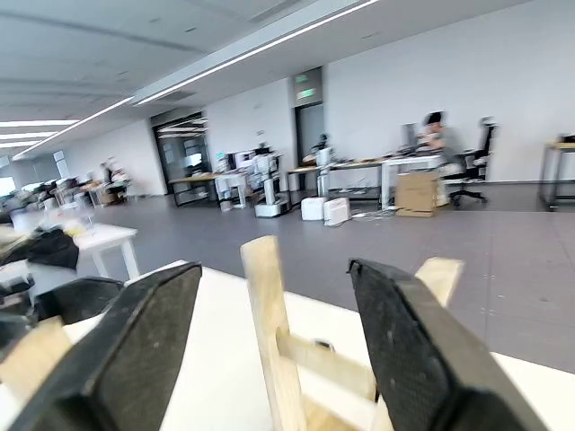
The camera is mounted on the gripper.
Pixel 159,341 lies at roughly 7.0 centimetres from the camera.
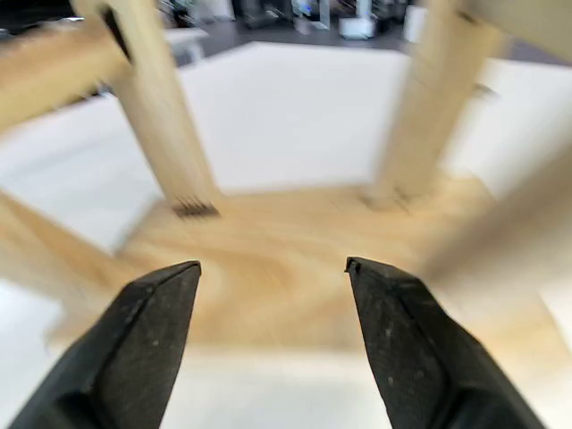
Pixel 182,319 lies at roughly 8.9 centimetres from the camera.
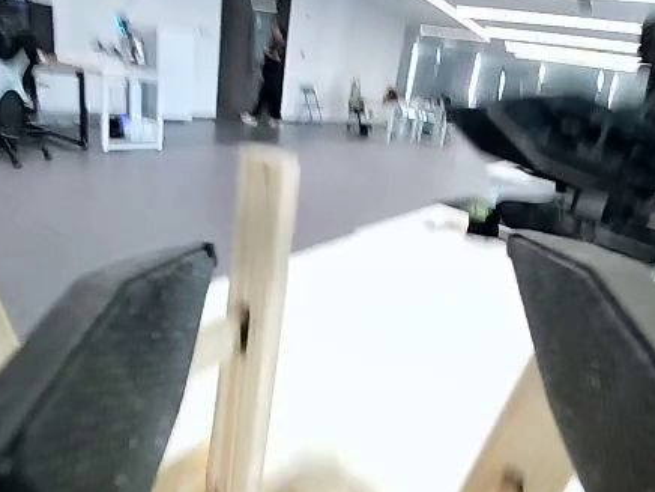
Pixel 203,279 lies at roughly 9.6 centimetres from the camera.
